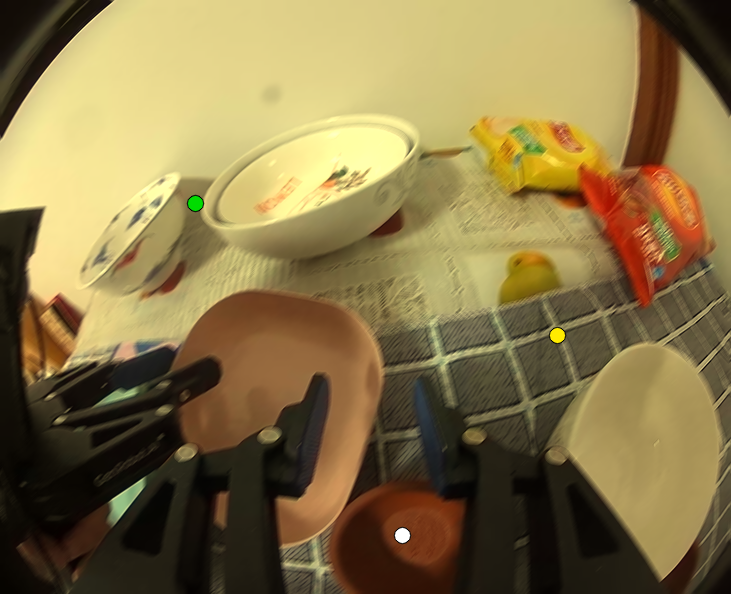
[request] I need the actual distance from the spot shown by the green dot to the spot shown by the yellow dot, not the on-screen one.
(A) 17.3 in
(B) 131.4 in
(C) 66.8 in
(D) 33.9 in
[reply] A
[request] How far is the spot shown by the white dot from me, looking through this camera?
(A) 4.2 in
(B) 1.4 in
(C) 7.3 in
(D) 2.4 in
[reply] A
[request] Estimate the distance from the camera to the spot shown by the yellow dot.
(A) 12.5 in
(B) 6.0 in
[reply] B
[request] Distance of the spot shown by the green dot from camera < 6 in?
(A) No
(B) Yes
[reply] A
